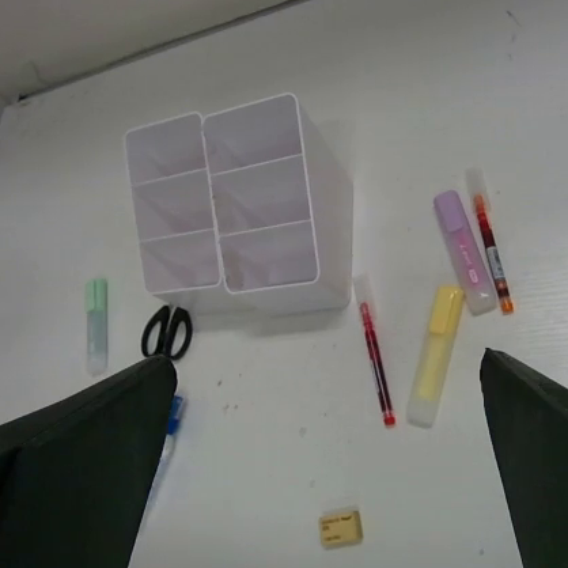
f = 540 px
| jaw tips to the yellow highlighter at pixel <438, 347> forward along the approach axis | 17 centimeters |
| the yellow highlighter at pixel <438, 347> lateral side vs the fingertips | right |
